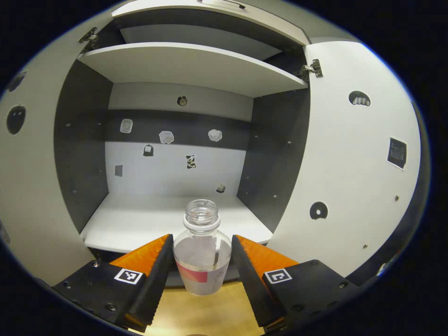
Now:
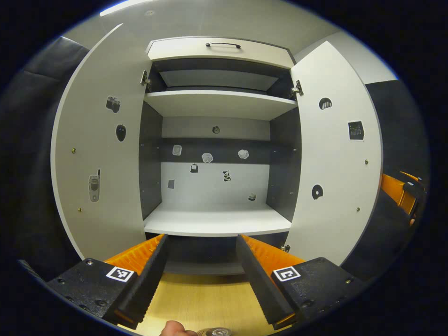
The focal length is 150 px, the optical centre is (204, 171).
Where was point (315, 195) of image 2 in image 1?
[315, 215]
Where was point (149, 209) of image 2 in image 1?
[92, 207]
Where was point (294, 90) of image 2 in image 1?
[308, 68]
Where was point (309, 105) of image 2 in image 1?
[330, 94]
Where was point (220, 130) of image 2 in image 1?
[187, 102]
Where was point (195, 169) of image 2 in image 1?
[149, 151]
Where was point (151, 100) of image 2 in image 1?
[92, 60]
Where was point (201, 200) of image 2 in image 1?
[157, 192]
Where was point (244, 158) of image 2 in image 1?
[215, 140]
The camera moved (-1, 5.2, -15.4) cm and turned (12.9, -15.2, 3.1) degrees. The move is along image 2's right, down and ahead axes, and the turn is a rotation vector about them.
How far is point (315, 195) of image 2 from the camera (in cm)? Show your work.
In image 1: (315, 215)
Lens distortion: too large to triangulate
Depth ≈ 28.2 cm
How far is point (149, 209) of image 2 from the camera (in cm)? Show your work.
In image 1: (92, 207)
Lens distortion: too large to triangulate
Depth ≈ 47.8 cm
